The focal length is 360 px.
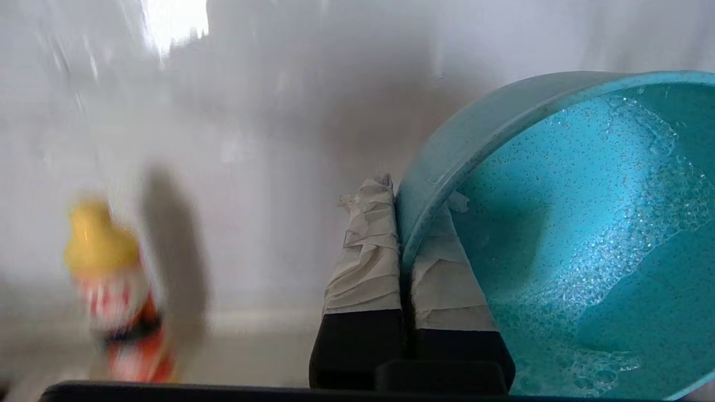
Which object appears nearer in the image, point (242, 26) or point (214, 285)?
point (242, 26)

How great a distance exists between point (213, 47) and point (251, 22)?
0.145ft

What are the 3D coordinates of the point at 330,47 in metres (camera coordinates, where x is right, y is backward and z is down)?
(-0.027, -0.368, -0.160)

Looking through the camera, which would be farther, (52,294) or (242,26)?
(52,294)

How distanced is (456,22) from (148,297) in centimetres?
41.5

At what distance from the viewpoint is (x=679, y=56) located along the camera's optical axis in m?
0.42

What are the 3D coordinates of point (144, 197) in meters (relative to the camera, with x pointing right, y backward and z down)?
(-0.245, -0.416, -0.009)

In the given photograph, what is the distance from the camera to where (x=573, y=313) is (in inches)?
7.21

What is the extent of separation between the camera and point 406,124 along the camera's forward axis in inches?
16.56

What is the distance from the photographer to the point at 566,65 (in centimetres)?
40.7

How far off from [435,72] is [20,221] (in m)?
0.49

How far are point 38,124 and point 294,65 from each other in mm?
266

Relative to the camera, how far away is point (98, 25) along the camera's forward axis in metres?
0.33

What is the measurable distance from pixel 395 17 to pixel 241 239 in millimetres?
312

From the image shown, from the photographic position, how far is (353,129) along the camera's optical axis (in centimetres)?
41.4

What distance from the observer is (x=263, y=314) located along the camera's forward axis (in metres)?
0.51

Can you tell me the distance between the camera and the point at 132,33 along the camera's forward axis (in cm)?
33.8

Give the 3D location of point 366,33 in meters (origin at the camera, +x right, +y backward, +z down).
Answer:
(0.009, -0.366, -0.174)

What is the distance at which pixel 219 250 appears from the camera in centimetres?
46.1

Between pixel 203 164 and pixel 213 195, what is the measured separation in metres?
0.04
